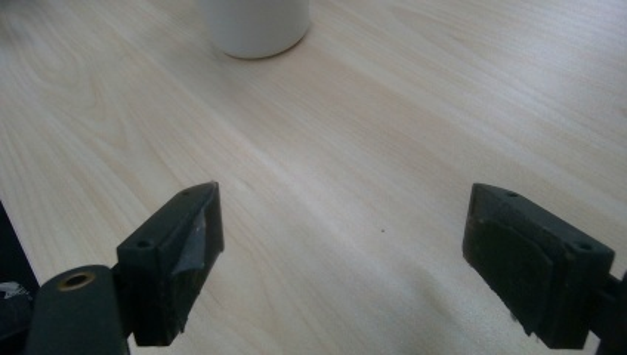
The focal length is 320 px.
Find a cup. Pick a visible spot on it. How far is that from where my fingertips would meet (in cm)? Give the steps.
Where the fingertips would meet: pixel (338, 202), depth ≈ 11.2 cm
Cup: pixel (255, 25), depth ≈ 19.3 cm
Ahead = object depth − fingertip depth = 19.3 − 11.2 = 8.1 cm
Right of the fingertips ≈ -4.3 cm
Down from the fingertips ≈ -10.0 cm
Straight-line distance = √(ahead² + right² + down²) = √(8.1² + (-4.3)² + (-10.0)²) = 13.6 cm
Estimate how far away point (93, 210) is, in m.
0.158
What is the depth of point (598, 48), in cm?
18.5
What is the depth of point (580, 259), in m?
0.062
